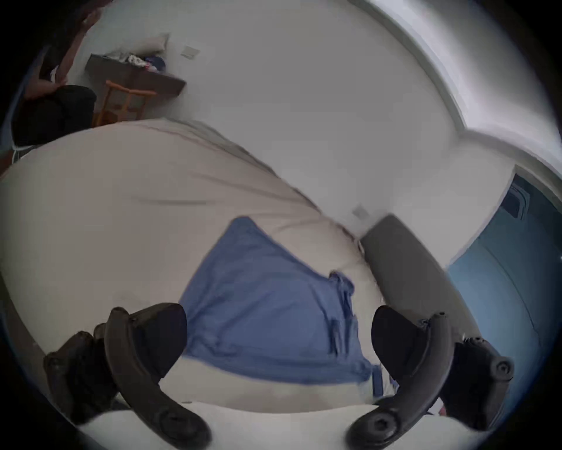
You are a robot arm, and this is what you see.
What's the z-distance of the spot at 380,187 from the camera?
Answer: About 139.7 centimeters.
What's the z-distance of the spot at 362,270 from the camera?
Answer: About 125.2 centimeters.
What's the z-distance of the spot at 253,166 from the camera?
Answer: About 119.4 centimeters.
What's the z-distance of the spot at 240,166 from the camera?
Answer: About 101.1 centimeters.
What's the z-distance of the spot at 289,114 from the camera?
Answer: About 111.1 centimeters.
